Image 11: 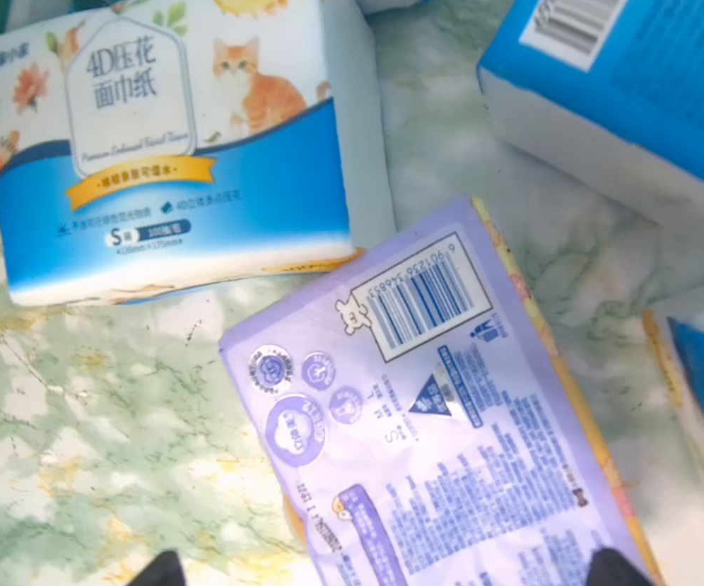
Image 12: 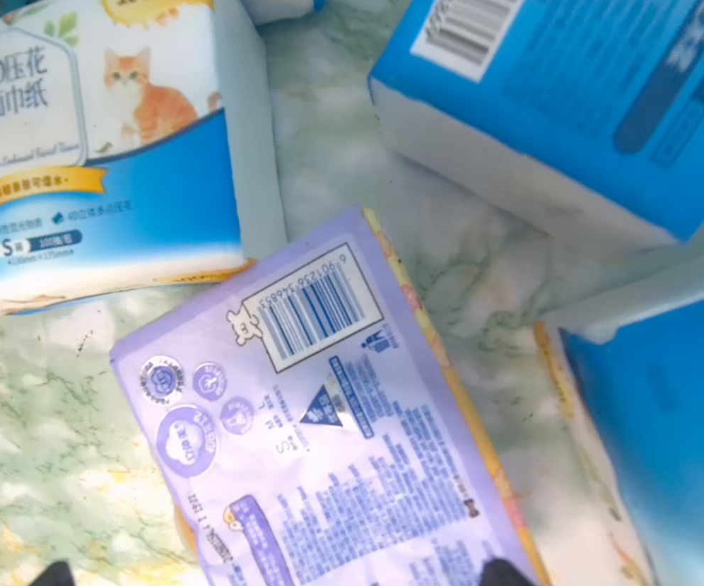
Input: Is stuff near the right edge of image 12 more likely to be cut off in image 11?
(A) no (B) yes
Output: B
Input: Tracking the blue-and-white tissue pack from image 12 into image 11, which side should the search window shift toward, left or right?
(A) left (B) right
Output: B
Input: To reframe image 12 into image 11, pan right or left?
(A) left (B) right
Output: A
